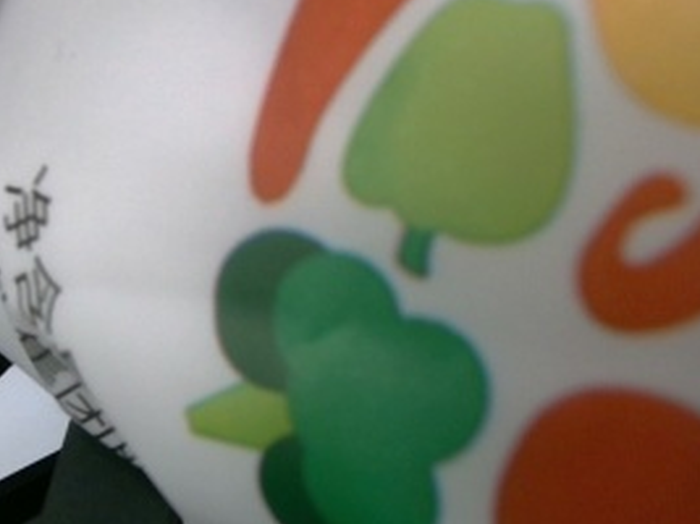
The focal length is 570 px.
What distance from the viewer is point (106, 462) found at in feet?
0.23

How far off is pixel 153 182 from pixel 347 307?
22 mm

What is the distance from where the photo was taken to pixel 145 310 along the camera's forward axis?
0.06 m

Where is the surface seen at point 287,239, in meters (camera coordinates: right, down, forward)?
(-0.005, -0.002, 0.049)

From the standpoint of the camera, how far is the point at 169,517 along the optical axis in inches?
2.49

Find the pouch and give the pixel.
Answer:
(475, 273)

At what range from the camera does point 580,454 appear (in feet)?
0.14

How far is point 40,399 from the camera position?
30.8cm

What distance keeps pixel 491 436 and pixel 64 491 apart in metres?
0.05

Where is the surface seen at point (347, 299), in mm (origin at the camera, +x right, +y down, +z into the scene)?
(0, 3, 48)

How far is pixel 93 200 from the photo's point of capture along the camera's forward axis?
0.185 feet

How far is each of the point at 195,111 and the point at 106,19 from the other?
0.62 inches

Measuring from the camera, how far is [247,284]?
5.1 cm

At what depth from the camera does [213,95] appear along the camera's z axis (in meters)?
0.05

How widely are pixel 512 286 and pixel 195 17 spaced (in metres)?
0.04
